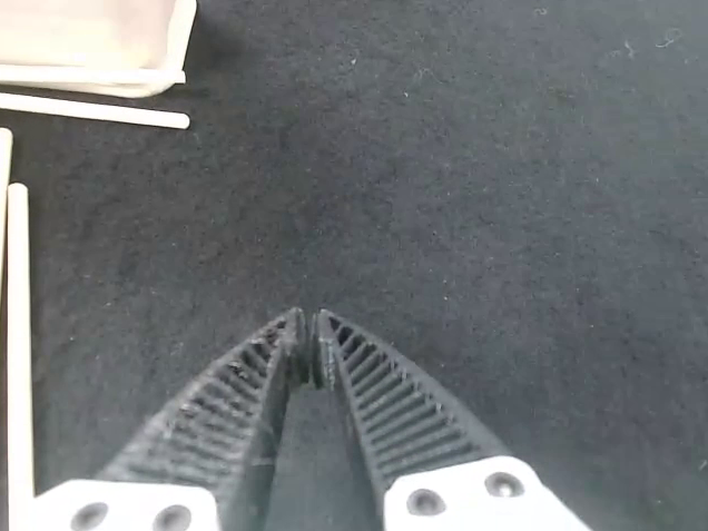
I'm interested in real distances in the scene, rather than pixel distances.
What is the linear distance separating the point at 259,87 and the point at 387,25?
0.074 metres

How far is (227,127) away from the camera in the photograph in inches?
8.22

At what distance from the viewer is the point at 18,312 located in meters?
0.166

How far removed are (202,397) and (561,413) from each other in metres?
0.128

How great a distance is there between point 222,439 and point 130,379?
0.088 m

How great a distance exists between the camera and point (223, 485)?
0.081 m

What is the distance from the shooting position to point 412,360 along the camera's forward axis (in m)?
0.174

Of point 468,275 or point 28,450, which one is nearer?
point 28,450

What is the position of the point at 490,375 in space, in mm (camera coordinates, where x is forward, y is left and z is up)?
(178, -47, -38)

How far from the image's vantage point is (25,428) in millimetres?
152

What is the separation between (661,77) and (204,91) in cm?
21.9

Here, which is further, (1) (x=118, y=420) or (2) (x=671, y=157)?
(2) (x=671, y=157)

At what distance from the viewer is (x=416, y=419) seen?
9.6cm

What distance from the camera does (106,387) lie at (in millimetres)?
161

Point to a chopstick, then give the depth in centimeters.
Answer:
(91,108), 20.3 centimeters

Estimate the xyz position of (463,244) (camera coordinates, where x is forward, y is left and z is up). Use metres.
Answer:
(0.198, -0.043, 0.008)

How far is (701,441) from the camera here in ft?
0.576

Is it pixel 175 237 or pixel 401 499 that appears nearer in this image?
pixel 401 499
